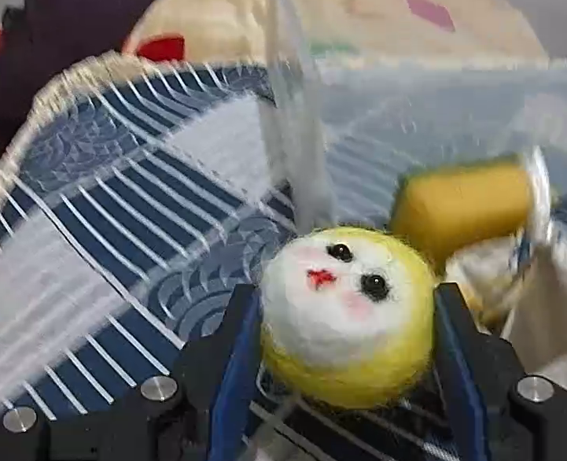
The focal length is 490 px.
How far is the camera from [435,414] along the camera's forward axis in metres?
0.147

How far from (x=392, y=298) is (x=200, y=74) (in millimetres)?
248

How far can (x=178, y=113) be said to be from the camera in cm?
27.5

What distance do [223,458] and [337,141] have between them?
0.123 meters

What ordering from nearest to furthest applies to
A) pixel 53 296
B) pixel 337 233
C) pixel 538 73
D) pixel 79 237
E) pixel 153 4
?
pixel 337 233 → pixel 538 73 → pixel 53 296 → pixel 79 237 → pixel 153 4

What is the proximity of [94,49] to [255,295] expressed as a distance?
0.606 meters

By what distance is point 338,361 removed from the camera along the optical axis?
0.341 feet

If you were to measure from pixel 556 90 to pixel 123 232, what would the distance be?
19.3 cm

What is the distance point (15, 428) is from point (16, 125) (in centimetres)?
60.7

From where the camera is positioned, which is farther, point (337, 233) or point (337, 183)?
point (337, 183)

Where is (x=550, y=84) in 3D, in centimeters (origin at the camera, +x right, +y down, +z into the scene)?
(10.5, -5.6, 16.3)

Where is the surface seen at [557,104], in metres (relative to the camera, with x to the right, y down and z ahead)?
(0.112, -0.051, 0.172)

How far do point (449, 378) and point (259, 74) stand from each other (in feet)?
0.881

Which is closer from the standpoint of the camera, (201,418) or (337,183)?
(201,418)

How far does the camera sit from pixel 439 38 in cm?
31.2

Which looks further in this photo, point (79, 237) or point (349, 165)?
point (79, 237)

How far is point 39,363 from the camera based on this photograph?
0.523 ft

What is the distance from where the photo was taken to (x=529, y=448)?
6.6 cm

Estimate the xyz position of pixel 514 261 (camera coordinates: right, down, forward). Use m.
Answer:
(0.079, 0.012, 0.153)

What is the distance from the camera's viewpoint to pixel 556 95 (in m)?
0.168

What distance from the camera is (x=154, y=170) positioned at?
239 millimetres

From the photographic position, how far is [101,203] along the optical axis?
22.0 centimetres

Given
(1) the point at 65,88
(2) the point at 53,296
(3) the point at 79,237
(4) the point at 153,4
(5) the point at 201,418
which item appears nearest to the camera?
(5) the point at 201,418
